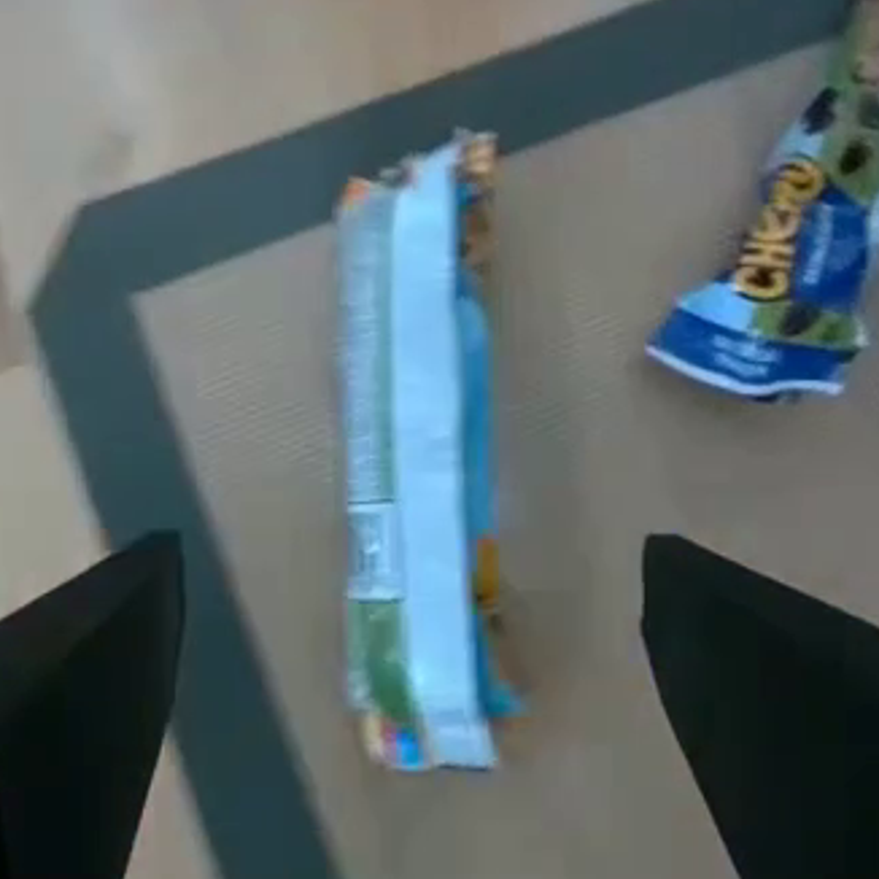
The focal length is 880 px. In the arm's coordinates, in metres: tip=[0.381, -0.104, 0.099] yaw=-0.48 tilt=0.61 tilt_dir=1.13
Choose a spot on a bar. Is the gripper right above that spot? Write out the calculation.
Bar: at (413, 451)
Going straight down, the gripper lands at: (396, 597)
Offset right in the picture ≈ 0.004 m
Offset up in the picture ≈ 0.029 m
Picture right, in the arm's axes = (cos(yaw), sin(yaw)) = (cos(-0.48), sin(-0.48)) = (0.887, -0.462)
Picture up, in the arm's axes = (-sin(yaw), cos(yaw)) = (0.462, 0.887)
Move = offset right · picture right + offset up · picture up = 0.004 · (0.887, -0.462) + 0.029 · (0.462, 0.887) = (0.017, 0.024) m
Target = tip + move = (0.381, -0.104) + (0.017, 0.024) = (0.398, -0.080) m
Distance to move = √(0.017² + 0.024²) = 0.029 m
Lined up (within 0.02 m)? 0.029 ≥ 0.02, so no
